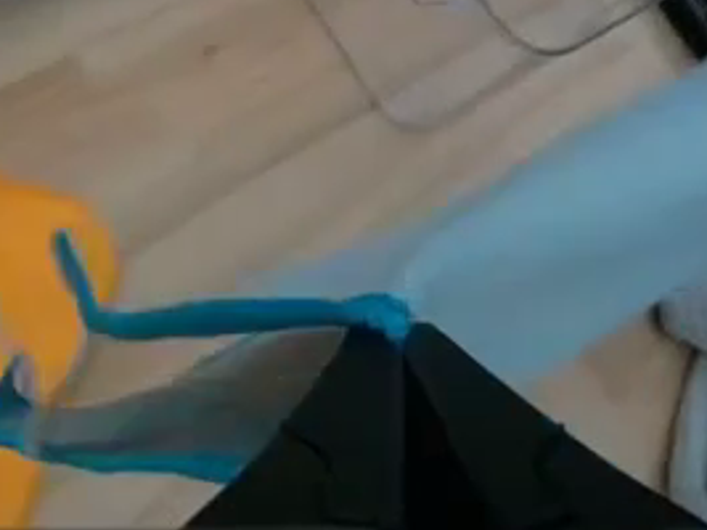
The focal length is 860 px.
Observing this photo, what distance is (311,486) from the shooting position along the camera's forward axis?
0.218ft

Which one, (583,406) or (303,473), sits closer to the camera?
(303,473)

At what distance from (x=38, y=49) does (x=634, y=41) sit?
1.348ft

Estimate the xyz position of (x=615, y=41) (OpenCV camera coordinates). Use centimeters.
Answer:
(18.1, -15.5, 59.2)

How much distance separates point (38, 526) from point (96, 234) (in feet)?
0.385

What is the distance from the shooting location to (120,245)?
1.218 ft

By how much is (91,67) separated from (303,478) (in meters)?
0.359

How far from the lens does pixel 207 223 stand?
39.5cm

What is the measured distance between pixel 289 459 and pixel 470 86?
1.506ft

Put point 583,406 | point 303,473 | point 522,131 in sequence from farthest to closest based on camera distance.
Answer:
point 522,131
point 583,406
point 303,473

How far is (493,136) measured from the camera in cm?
50.4

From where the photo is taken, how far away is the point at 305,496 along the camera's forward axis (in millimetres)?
65

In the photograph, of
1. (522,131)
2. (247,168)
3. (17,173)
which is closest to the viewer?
(17,173)

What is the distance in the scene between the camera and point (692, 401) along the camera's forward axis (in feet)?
1.650

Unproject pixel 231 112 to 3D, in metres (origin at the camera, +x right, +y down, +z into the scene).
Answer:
(-0.060, -0.075, 0.420)

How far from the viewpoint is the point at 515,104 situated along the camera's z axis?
521 mm

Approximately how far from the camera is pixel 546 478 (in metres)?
0.068

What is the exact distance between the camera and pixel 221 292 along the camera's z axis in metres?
0.387

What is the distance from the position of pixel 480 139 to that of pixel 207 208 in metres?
0.179

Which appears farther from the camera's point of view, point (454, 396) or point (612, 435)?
point (612, 435)

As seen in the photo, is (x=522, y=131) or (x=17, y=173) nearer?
(x=17, y=173)

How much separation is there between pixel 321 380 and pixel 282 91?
1.200 ft

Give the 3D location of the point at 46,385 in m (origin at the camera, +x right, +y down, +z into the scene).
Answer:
(-0.120, 0.047, 0.332)
